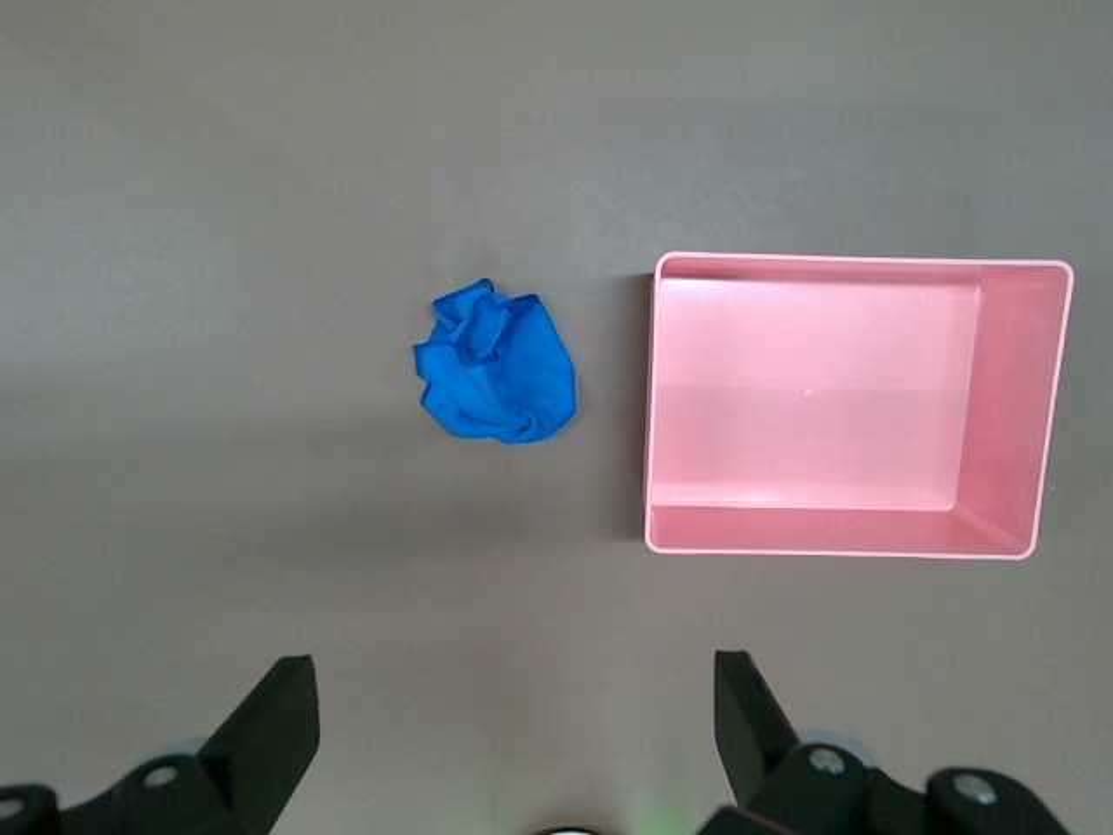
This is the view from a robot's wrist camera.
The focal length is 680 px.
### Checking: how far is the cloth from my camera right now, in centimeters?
~61.2 centimetres

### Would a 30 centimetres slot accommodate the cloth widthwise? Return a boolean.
true

